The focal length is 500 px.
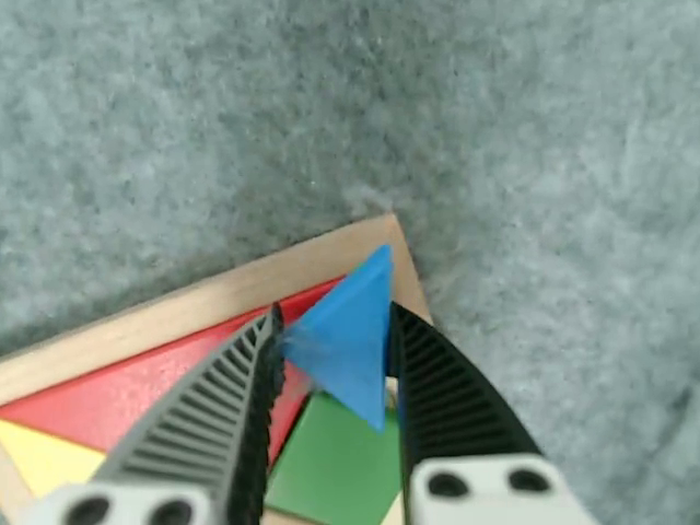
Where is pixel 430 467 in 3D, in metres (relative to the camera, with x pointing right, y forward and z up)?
(0.014, 0.075, -0.031)

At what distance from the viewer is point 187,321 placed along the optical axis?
116mm

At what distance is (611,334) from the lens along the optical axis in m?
0.13

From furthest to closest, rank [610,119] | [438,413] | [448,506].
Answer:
[610,119] → [438,413] → [448,506]

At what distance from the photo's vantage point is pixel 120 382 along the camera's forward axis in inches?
4.56

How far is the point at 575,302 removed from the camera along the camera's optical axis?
0.413 ft

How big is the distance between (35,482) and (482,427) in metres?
0.11

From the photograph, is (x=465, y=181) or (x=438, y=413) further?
(x=465, y=181)

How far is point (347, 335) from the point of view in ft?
0.35

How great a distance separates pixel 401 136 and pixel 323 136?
1.8cm

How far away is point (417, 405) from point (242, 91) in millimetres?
74

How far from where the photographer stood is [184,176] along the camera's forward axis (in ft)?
0.37

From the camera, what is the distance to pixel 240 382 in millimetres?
98

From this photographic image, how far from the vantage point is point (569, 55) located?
108 mm

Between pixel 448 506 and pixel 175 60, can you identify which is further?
pixel 175 60

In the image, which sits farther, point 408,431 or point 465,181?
point 465,181

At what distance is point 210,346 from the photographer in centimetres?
11.6

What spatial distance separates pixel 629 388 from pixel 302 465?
0.09m

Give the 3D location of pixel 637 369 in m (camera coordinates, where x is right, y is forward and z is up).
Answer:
(0.079, 0.133, -0.030)

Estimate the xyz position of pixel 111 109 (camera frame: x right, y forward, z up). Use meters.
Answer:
(-0.049, 0.109, 0.032)

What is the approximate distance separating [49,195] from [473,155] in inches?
3.80

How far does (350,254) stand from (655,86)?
0.08m

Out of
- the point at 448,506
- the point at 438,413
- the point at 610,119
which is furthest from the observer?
the point at 610,119
